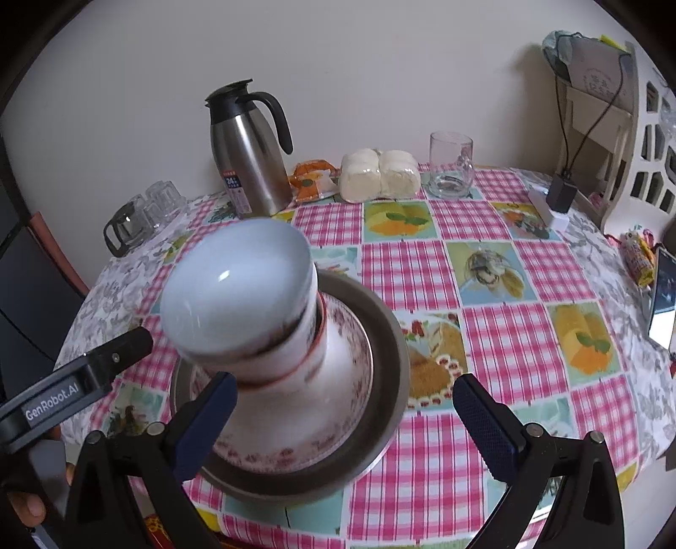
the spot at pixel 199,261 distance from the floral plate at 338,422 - 0.169 m
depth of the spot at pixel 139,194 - 0.612 m
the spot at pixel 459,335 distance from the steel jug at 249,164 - 0.426 m
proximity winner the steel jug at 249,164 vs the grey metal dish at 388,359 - The grey metal dish
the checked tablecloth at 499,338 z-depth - 0.255 m
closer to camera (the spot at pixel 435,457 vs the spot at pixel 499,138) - The spot at pixel 435,457
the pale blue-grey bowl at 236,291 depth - 0.184 m
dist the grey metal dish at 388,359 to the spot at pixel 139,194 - 0.910 m
